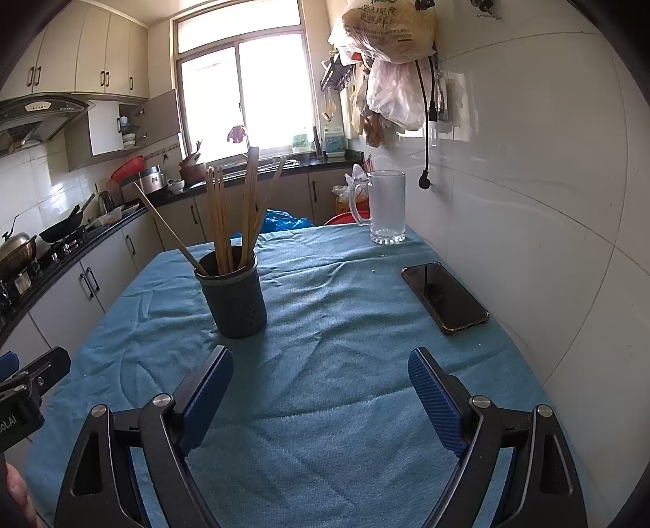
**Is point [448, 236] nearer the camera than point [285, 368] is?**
no

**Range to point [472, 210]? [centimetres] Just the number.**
48.7

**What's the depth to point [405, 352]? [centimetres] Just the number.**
27.2

